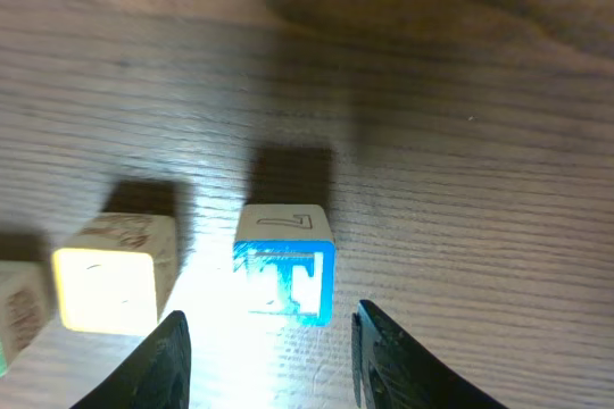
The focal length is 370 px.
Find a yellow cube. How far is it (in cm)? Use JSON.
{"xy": [115, 261], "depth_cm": 11.2}
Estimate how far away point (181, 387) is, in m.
0.084
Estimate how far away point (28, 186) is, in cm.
13.7
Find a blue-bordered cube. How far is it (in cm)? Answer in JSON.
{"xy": [284, 251], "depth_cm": 10.6}
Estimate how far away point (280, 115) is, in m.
0.126
